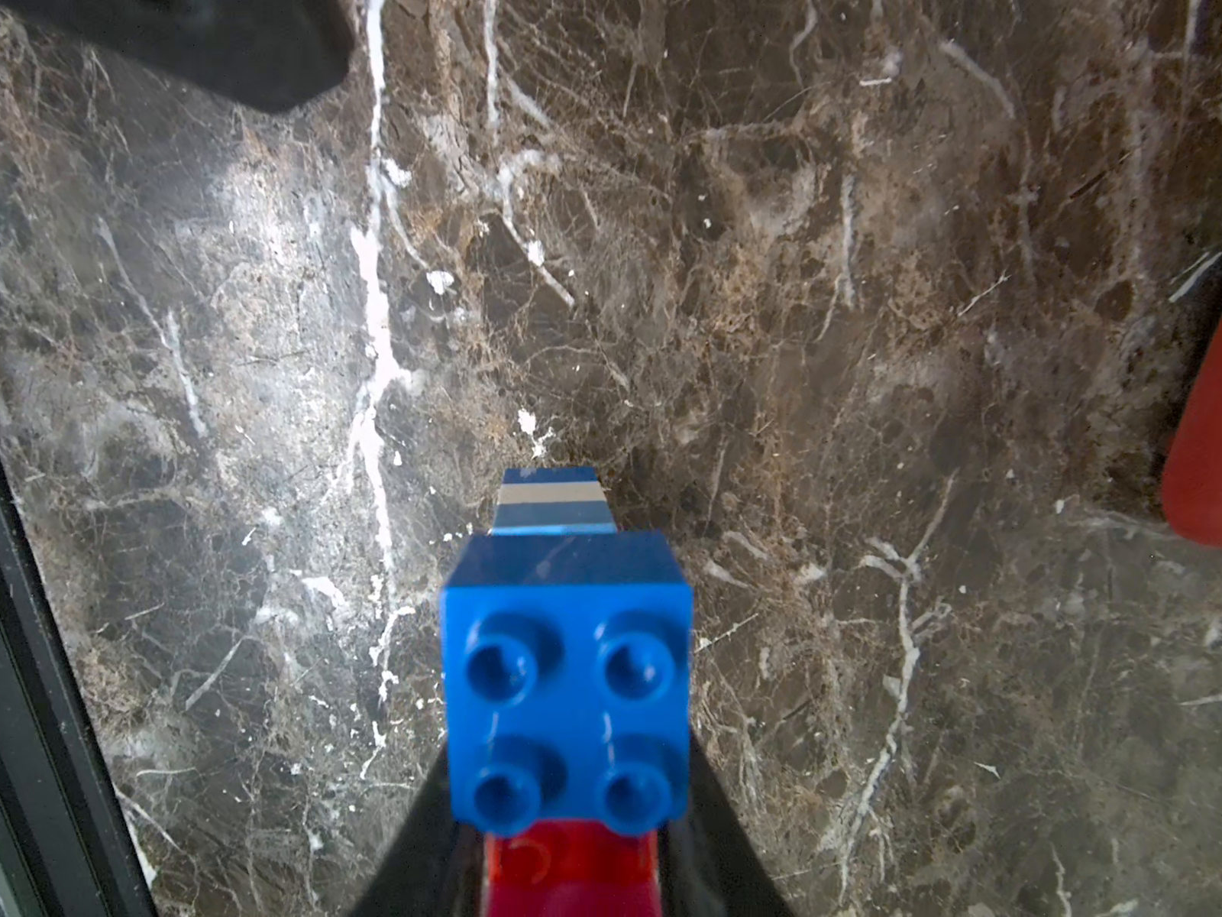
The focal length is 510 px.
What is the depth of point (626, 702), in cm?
6.4
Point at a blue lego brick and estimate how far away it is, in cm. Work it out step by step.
Pixel: (564, 613)
Endpoints: (444, 683), (688, 683)
Apparent span = 688 − 444 = 244 px
Real span ≈ 3.1 cm
Distance from the camera = focal length × real span ÷ apparent span = 510 × 3.1 ÷ 244 = 6.5 cm
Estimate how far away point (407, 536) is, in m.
0.227
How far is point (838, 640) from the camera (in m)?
0.250
